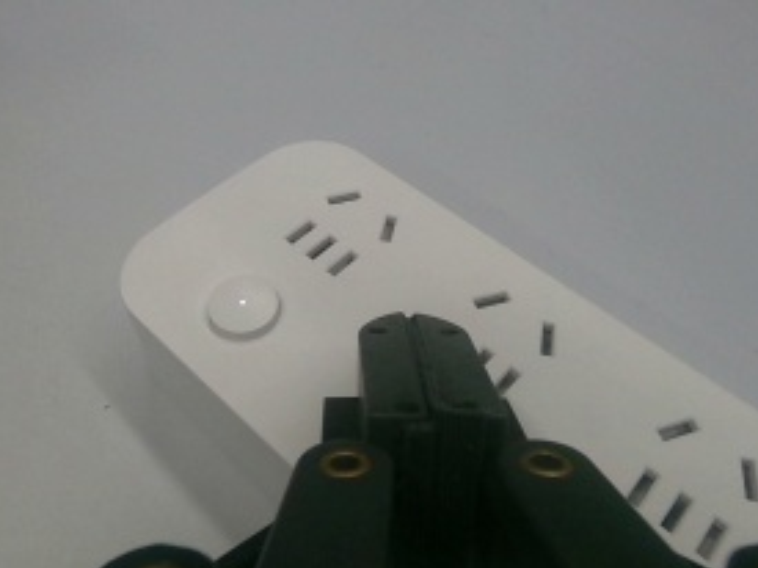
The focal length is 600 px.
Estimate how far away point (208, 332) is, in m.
0.122
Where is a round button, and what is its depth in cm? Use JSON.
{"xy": [243, 304], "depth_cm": 12.4}
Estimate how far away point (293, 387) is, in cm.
11.5
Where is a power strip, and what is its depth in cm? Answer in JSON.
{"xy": [585, 373], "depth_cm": 11.8}
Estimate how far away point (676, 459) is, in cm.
10.8
